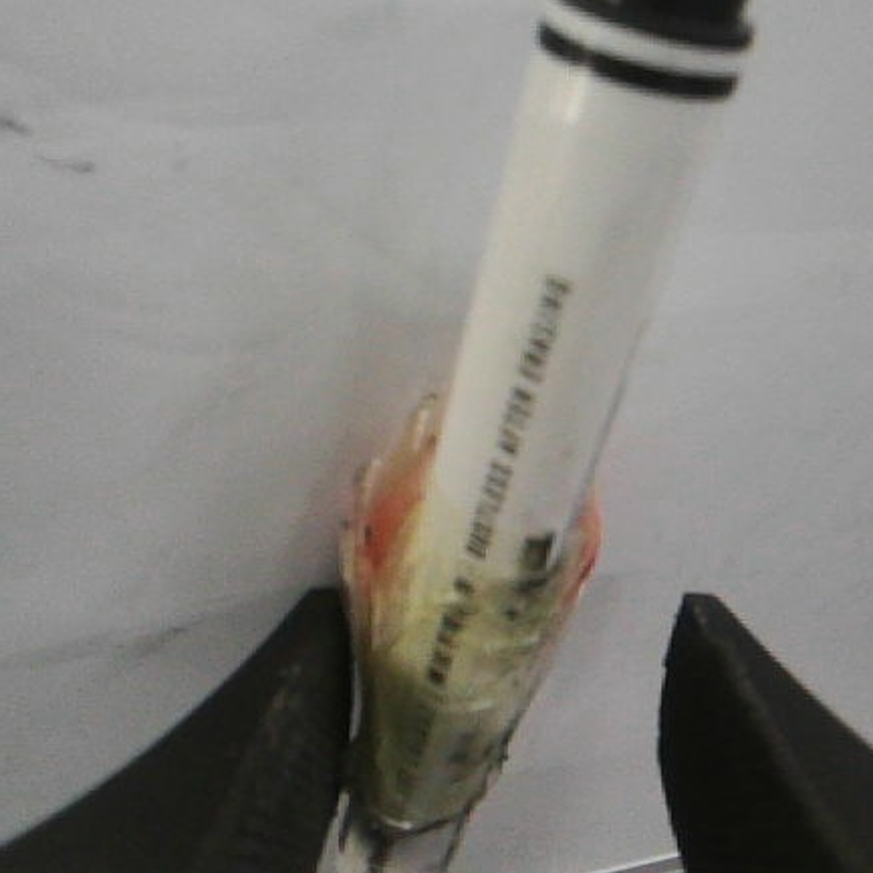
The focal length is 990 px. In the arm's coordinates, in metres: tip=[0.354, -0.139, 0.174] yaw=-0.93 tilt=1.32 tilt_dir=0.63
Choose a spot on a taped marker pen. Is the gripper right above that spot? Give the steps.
Taped marker pen: pixel (470, 539)
Spot straight below the gripper: (512, 661)
Gap right in the picture: about -0.006 m
Gap up in the picture: about -0.010 m, ignoring height (the point only appears above the landing spot because of the viewpoint)
Picture right, in the arm's axes = (cos(yaw), sin(yaw)) = (cos(-0.93), sin(-0.93)) = (0.598, -0.802)
Picture up, in the arm's axes = (-sin(yaw), cos(yaw)) = (0.802, 0.598)
Move = gap right * picture right + gap up * picture up = -0.006 * (0.598, -0.802) + (-0.010) * (0.802, 0.598) = (-0.012, -0.001) m
Goal = tip + move = (0.354, -0.139) + (-0.012, -0.001) = (0.342, -0.140) m
Distance to move = sqrt((-0.012)^2 + (-0.001)^2) = 0.012 m
Lined up (within 0.02 m)? 0.012 < 0.02, so yes
